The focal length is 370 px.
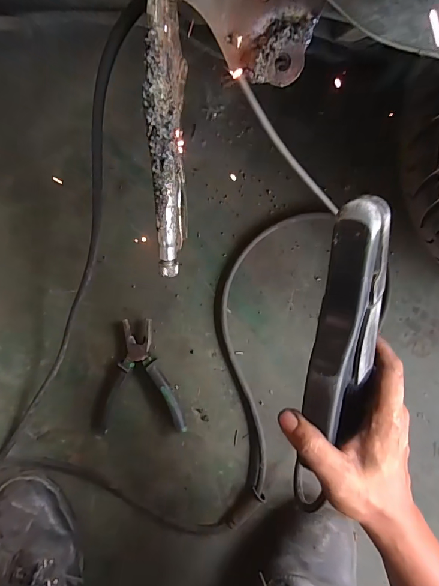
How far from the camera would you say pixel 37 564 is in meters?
0.471

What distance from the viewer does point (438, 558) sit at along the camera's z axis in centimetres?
28.4

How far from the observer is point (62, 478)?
544mm

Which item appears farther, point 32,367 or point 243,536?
point 32,367

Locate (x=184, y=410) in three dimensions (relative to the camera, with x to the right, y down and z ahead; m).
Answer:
(-0.051, 0.169, 0.532)

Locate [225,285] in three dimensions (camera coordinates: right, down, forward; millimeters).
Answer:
(9, -11, 526)

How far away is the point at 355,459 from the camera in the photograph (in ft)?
0.884

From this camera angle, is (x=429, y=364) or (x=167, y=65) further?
(x=429, y=364)

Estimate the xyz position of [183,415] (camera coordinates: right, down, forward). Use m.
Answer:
(-0.052, 0.175, 0.525)

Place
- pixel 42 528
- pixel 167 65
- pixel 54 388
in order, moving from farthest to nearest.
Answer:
pixel 54 388 → pixel 42 528 → pixel 167 65

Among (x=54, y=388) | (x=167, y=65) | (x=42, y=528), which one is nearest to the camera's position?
(x=167, y=65)

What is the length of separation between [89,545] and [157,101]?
0.598 m

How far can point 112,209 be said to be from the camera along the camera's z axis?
1.762 feet

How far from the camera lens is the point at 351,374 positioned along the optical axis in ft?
0.870

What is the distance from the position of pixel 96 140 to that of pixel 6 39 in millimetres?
393

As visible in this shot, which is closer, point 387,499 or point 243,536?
point 387,499

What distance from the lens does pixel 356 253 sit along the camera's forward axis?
232mm

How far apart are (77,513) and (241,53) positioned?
0.612 meters

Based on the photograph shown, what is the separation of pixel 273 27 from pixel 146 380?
17.50 inches

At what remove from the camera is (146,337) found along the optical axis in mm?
534

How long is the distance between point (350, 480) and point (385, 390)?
0.230ft

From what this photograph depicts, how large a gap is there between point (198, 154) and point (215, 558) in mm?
574

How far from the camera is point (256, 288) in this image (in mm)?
527
